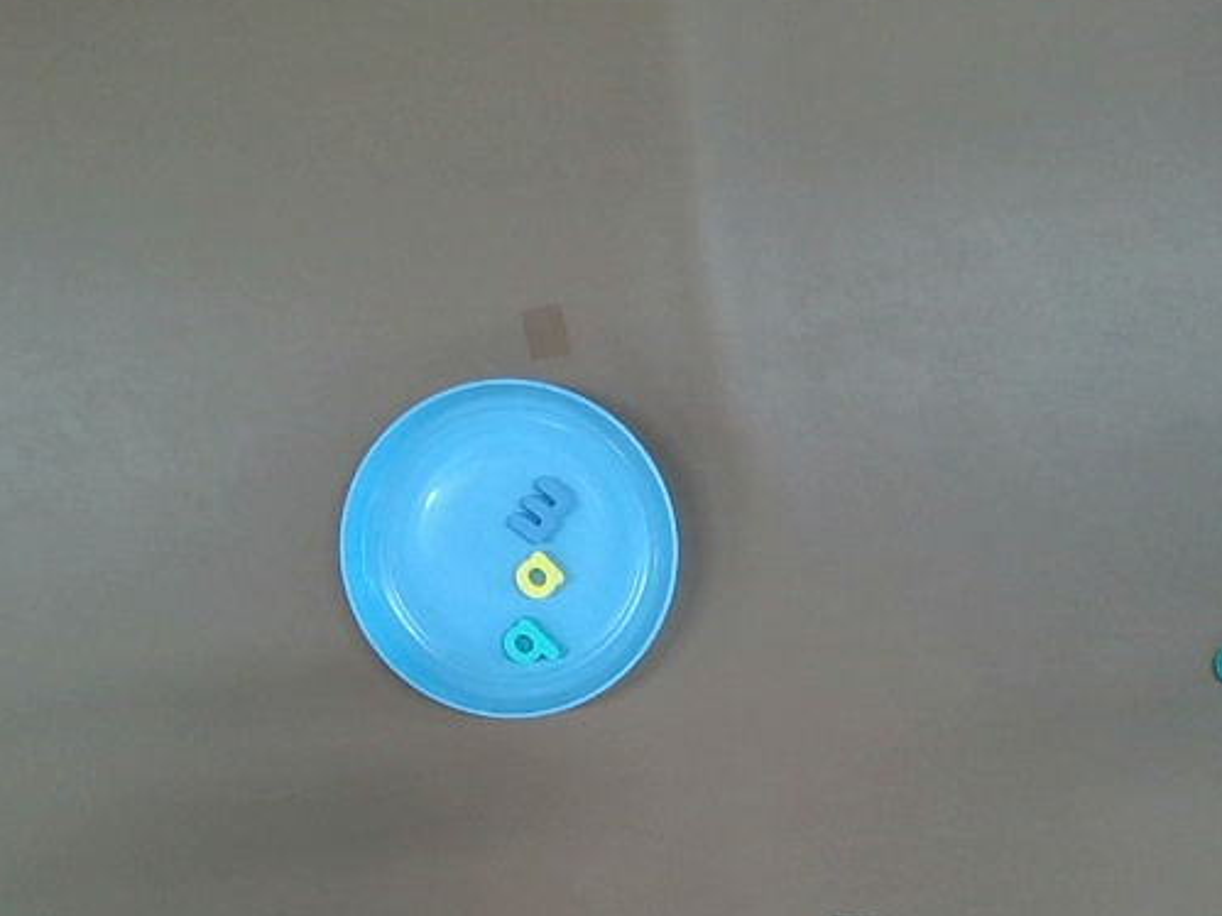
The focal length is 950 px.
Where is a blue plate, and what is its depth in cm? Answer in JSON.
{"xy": [510, 547], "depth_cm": 57.5}
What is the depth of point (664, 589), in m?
0.557
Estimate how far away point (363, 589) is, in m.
0.565
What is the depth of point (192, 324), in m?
0.572
